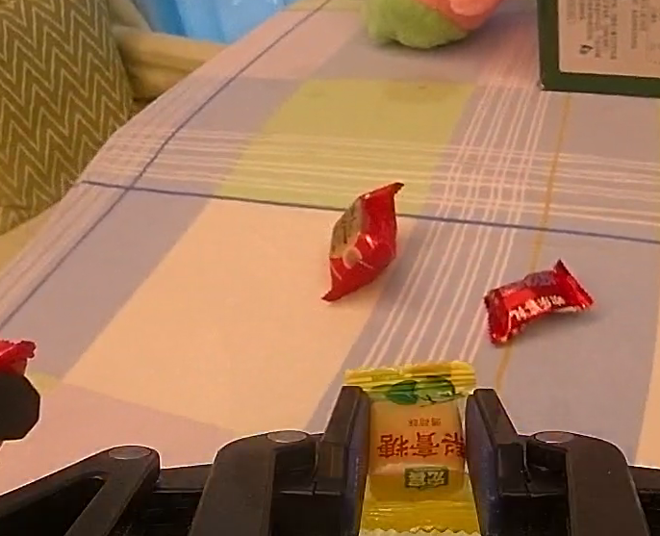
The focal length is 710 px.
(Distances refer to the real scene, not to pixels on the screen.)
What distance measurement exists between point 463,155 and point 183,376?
23.8 cm

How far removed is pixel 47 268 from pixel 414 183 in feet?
0.83

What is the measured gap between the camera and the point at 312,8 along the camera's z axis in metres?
0.77

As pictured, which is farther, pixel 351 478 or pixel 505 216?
pixel 505 216

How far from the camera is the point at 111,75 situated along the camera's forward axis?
1.27 metres

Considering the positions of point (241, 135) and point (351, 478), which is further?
point (241, 135)

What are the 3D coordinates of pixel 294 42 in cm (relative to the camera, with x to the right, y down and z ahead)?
(-3.8, -22.2, 69.4)

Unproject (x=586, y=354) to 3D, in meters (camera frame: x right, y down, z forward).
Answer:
(0.122, 0.043, 0.330)

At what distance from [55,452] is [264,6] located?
43.50 inches

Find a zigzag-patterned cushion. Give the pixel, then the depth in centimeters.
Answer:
[19, 92], 114.6 centimeters

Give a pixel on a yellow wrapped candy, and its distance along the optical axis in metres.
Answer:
(416, 449), 0.133 metres

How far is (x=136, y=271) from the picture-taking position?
1.462 ft

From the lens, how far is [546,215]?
0.41m

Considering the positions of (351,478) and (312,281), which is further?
(312,281)

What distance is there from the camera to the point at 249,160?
525 millimetres

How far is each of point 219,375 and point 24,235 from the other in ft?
3.02

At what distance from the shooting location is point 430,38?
0.60 m

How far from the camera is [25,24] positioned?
1140mm

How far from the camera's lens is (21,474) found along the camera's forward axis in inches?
13.13
